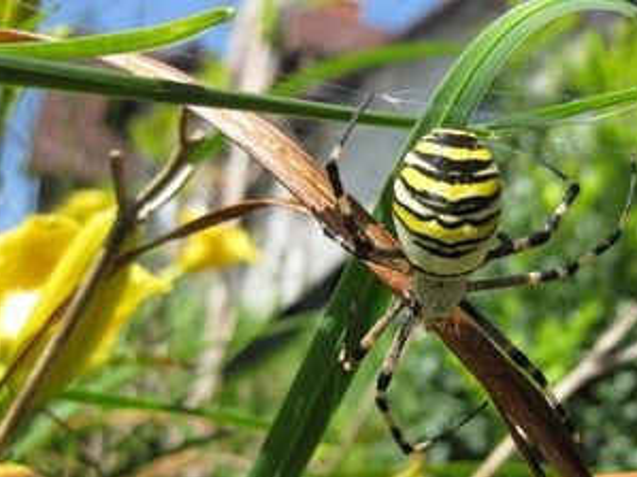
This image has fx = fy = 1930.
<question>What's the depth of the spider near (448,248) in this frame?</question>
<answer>In camera coordinates, the spider near (448,248) has a depth of 178 millimetres.</answer>
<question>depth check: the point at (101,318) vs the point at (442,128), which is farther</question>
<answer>Depth comparison of the point at (101,318) and the point at (442,128): the farther is the point at (101,318).</answer>
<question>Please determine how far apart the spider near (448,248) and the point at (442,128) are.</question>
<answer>A straight line from the spider near (448,248) to the point at (442,128) would be 18 millimetres long.</answer>
